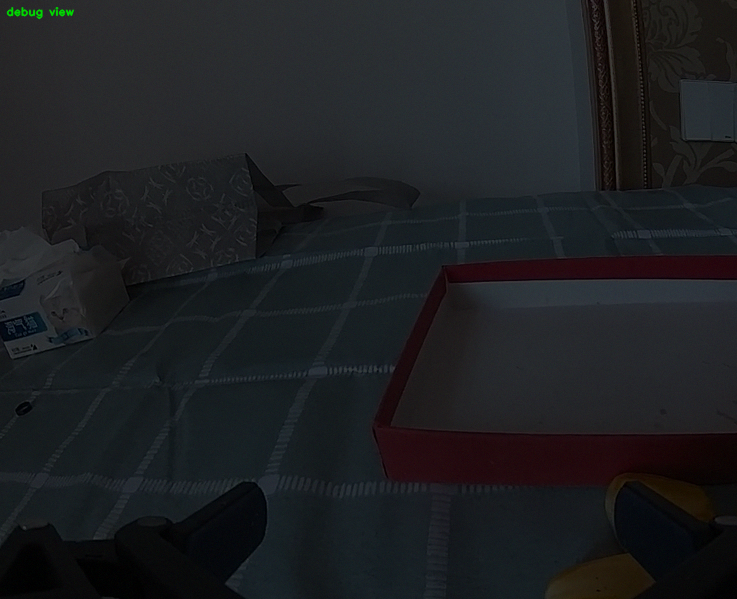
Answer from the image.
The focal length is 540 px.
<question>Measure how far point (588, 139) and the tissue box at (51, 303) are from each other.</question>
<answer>The 3D distance between point (588, 139) and the tissue box at (51, 303) comes to 70.1 cm.</answer>
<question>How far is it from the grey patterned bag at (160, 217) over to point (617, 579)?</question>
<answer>Taking depth into account, the grey patterned bag at (160, 217) and point (617, 579) are 56.4 cm apart.</answer>
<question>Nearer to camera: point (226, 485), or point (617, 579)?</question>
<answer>Out of point (226, 485) and point (617, 579), closest to the camera is point (617, 579).</answer>
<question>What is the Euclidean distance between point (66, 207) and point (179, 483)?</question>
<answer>Point (66, 207) and point (179, 483) are 45.6 cm apart.</answer>
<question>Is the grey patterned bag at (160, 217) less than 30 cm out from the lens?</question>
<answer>no</answer>
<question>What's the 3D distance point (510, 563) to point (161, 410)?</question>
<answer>The actual distance between point (510, 563) and point (161, 410) is close to 25.3 cm.</answer>
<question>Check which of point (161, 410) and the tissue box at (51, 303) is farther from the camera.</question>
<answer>Of point (161, 410) and the tissue box at (51, 303), the one with the larger depth is the tissue box at (51, 303).</answer>
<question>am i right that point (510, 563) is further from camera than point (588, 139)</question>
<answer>no</answer>
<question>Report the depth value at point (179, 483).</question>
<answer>The camera is separated from point (179, 483) by 27.3 cm.</answer>
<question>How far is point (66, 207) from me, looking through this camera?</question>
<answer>Relative to the camera, point (66, 207) sits at a depth of 57.7 cm.</answer>
